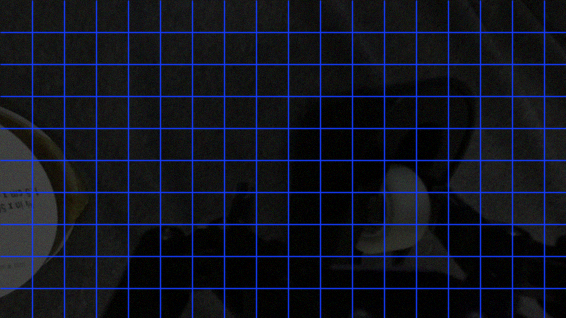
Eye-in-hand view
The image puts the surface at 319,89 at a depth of 0.197 meters.
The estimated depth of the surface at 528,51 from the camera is 0.197 meters.
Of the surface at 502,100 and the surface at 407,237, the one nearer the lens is the surface at 407,237.
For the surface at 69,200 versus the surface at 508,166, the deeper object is the surface at 508,166.
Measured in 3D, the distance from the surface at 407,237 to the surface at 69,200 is 0.180 meters.
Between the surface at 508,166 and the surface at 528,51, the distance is 0.076 meters.
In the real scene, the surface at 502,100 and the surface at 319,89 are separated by 0.117 meters, point to point.
